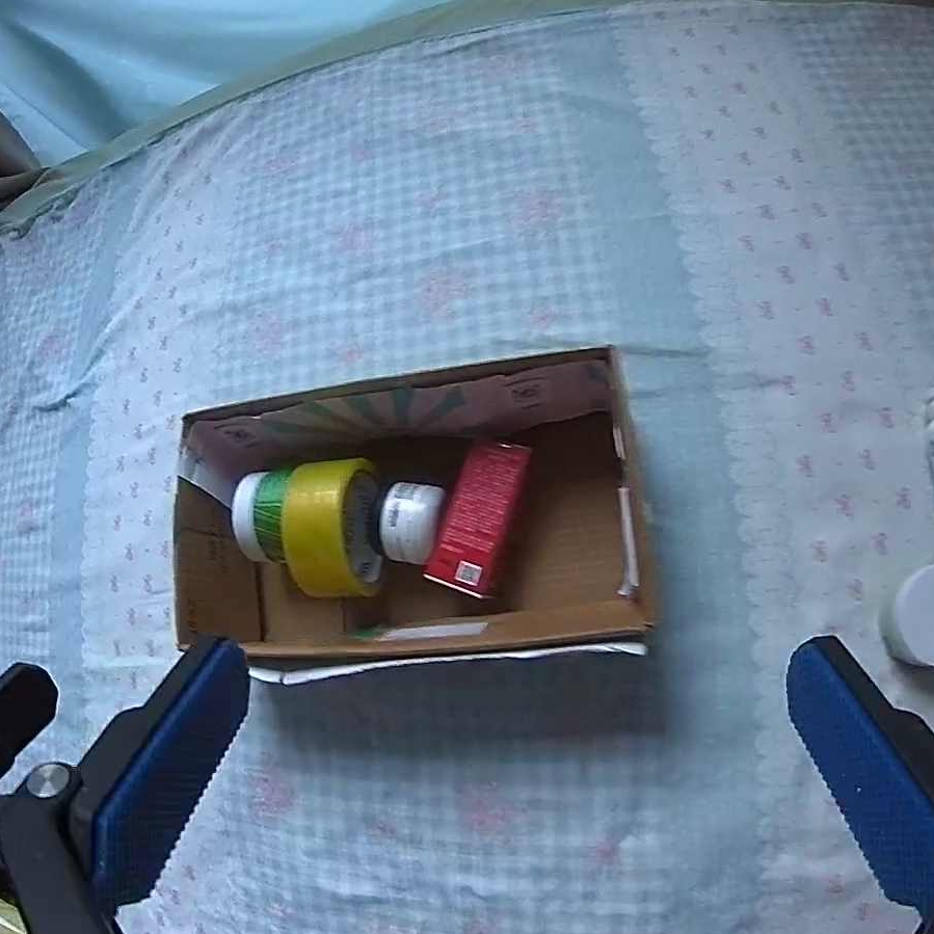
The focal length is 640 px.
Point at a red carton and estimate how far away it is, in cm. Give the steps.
Location: (470, 545)
Opposite edges: (455, 588), (504, 444)
Size in pixels = √((504 - 455)² + (588 - 444)²) = 152 px
Physical size ≈ 9.7 cm
Depth = focal length · physical size / size in pixels = 640 · 9.7 / 152 = 40.8 cm
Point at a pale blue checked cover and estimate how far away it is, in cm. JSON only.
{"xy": [810, 212], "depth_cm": 44.2}
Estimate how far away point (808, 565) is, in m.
0.39
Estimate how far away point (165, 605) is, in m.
0.48
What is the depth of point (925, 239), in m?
0.41
